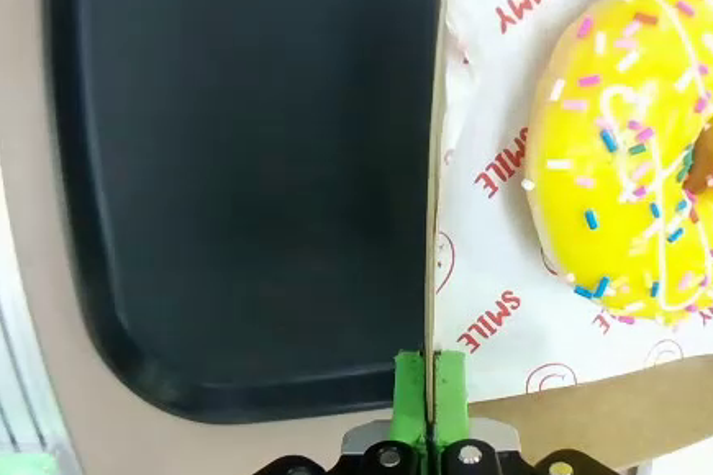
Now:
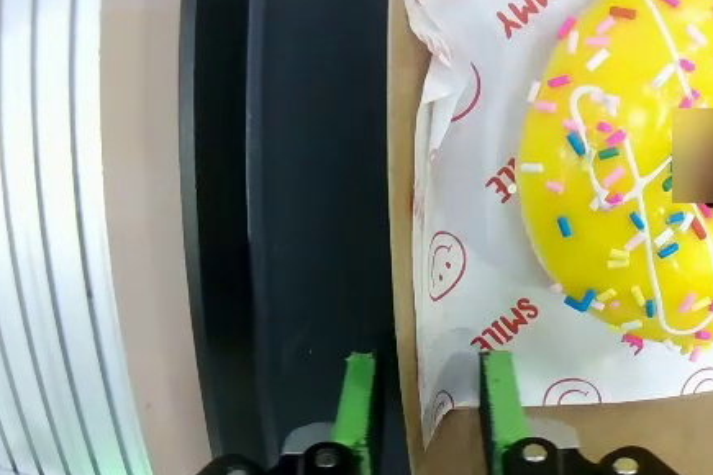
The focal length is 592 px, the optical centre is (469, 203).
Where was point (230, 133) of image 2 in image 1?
[72, 42]
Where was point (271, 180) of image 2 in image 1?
[98, 70]
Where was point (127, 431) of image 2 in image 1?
[24, 371]
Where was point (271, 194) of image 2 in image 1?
[99, 79]
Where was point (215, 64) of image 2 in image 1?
out of view
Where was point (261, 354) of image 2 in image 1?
[100, 197]
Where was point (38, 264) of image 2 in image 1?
out of view
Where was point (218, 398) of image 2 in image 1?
[72, 229]
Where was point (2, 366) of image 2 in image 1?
out of view
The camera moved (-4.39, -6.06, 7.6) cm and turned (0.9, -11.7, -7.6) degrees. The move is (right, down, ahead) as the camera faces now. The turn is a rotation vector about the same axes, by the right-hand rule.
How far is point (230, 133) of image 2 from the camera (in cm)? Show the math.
Same point in image 1: (72, 42)
Lens distortion: too large to triangulate
Depth by eye ≈ 14.5 cm
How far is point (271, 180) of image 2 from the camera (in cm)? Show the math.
Same point in image 1: (98, 70)
Lens distortion: too large to triangulate
Depth by eye ≈ 15.2 cm
